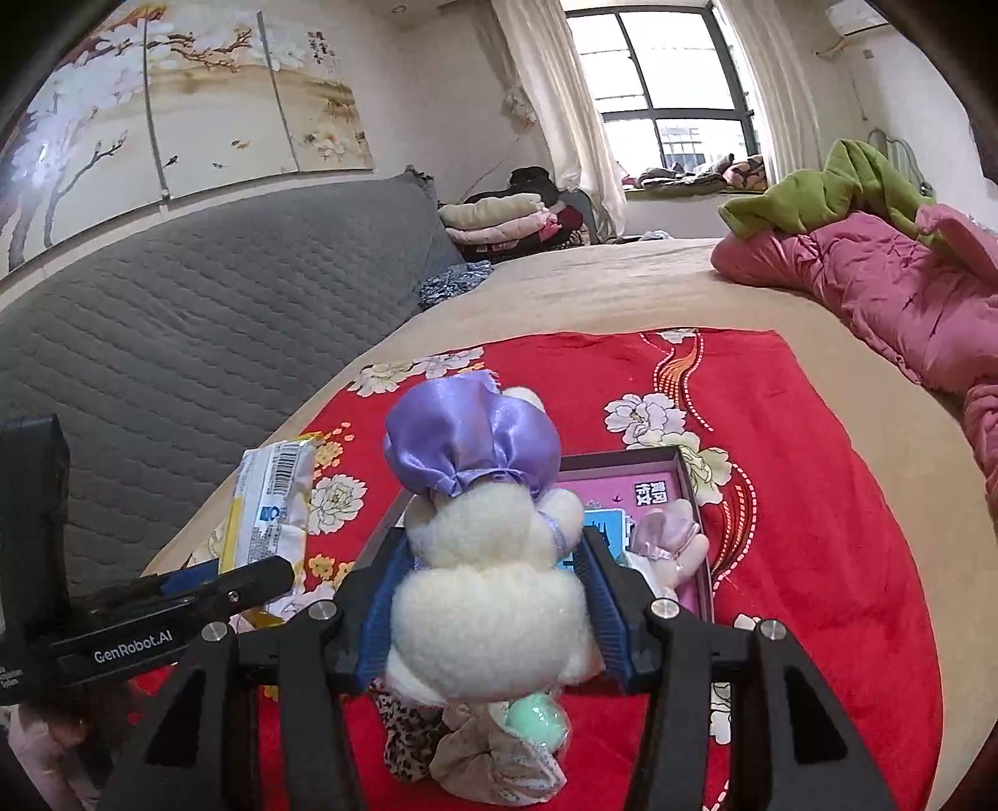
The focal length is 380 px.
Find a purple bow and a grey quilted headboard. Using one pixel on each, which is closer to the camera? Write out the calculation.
Purple bow: at (455, 432), depth ≈ 10.5 cm
Grey quilted headboard: at (171, 347), depth ≈ 52.6 cm
Depths: 10.5 < 52.6
Answer: purple bow
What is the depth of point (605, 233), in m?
2.219
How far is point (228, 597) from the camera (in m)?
0.121
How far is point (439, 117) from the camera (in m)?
2.051
